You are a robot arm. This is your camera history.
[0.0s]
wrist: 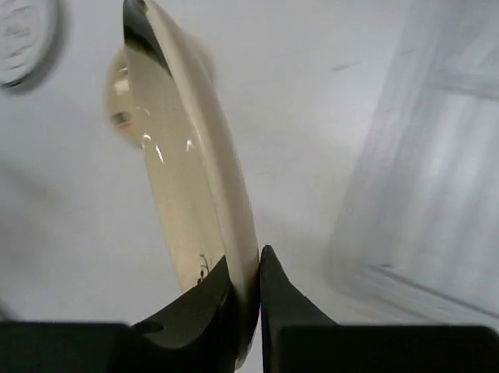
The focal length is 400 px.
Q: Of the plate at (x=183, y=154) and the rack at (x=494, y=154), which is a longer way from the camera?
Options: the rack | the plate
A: the rack
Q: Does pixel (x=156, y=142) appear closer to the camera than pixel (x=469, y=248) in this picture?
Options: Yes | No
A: Yes
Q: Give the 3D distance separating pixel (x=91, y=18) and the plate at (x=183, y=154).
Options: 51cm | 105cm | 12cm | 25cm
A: 51cm
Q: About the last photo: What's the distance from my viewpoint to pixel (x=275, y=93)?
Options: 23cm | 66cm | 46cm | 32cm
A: 46cm
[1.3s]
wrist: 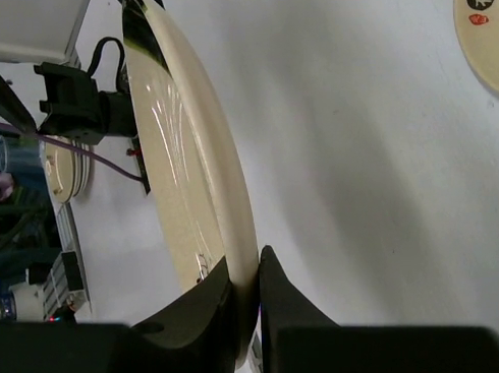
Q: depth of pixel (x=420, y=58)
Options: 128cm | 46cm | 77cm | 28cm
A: 28cm
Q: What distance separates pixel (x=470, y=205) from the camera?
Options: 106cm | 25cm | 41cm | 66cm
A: 25cm
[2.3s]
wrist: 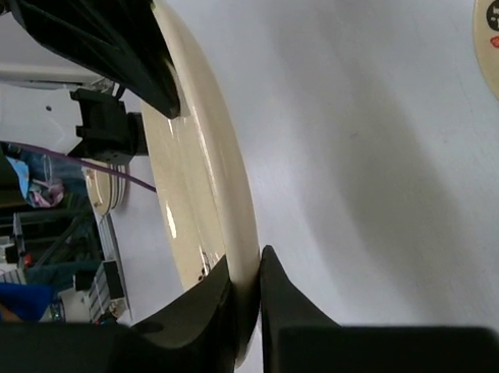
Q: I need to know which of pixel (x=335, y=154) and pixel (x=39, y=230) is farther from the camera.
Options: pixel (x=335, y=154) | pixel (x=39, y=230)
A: pixel (x=39, y=230)
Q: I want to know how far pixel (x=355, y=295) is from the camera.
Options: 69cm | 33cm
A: 33cm
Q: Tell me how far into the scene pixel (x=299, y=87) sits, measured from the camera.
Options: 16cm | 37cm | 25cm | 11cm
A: 37cm
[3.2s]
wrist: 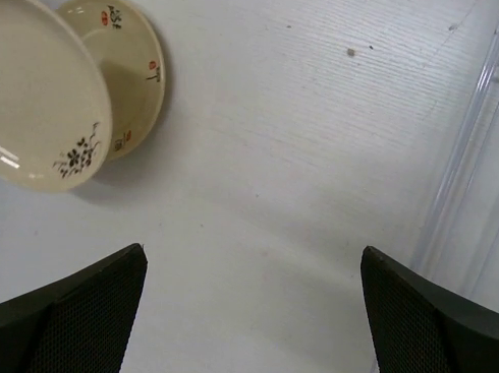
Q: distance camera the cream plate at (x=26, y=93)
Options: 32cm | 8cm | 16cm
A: 32cm
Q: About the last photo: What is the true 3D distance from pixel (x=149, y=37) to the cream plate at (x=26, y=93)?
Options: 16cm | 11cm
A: 11cm
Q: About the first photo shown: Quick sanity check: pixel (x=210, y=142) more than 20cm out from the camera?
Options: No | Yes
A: No
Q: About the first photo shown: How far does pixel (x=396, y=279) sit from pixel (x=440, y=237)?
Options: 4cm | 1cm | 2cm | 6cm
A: 6cm
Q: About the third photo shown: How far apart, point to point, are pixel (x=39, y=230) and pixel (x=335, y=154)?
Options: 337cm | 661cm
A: 337cm
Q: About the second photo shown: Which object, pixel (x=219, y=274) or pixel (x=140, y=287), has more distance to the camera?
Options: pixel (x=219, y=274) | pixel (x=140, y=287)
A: pixel (x=140, y=287)
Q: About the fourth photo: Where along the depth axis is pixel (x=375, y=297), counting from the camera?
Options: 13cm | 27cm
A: 13cm
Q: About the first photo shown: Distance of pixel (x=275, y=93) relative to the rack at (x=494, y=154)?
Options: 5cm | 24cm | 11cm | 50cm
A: 24cm
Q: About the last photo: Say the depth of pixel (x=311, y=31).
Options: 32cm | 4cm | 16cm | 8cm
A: 32cm
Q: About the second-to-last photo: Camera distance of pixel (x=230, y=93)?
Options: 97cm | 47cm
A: 47cm
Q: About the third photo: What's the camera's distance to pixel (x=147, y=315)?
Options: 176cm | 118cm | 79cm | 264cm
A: 79cm
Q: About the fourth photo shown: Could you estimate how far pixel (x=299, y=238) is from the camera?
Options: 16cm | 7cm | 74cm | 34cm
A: 34cm
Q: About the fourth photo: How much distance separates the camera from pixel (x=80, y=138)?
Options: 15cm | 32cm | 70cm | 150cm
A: 32cm
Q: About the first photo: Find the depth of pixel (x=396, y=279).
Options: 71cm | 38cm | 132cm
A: 38cm
